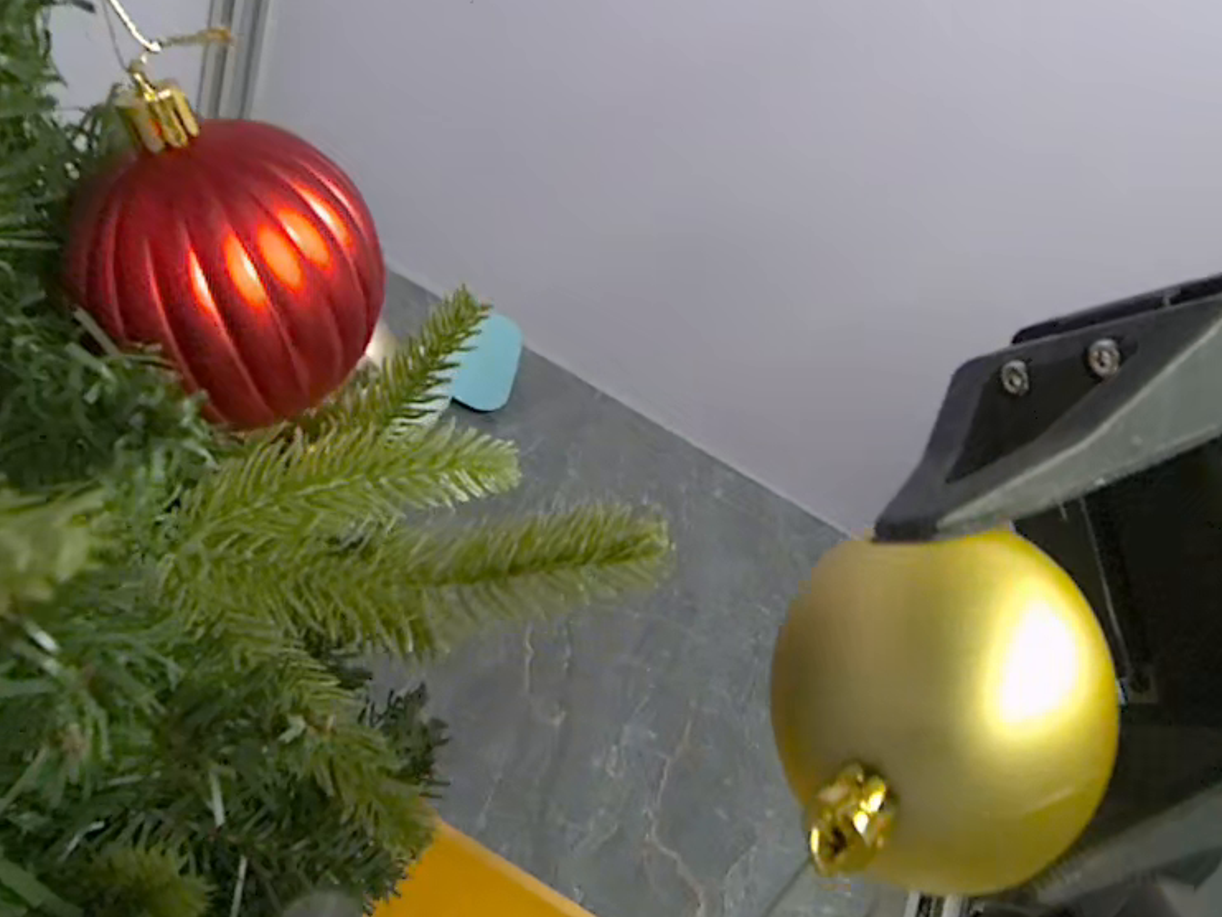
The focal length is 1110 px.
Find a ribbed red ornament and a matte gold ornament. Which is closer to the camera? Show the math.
Ribbed red ornament: at (225, 271), depth ~ 19.5 cm
Matte gold ornament: at (942, 708), depth ~ 15.5 cm
Depths: 15.5 < 19.5
Closer to the camera: matte gold ornament
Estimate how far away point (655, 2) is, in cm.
78.5
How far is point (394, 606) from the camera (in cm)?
23.9
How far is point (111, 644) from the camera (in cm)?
19.1
